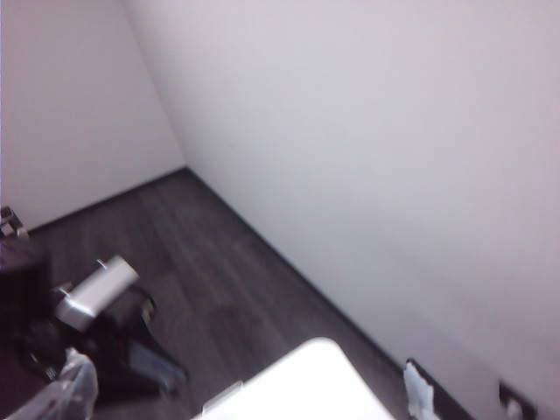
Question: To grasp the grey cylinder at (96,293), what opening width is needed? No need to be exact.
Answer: Close to 3 cm.

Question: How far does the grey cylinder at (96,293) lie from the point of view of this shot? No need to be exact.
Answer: It's 33 cm away.

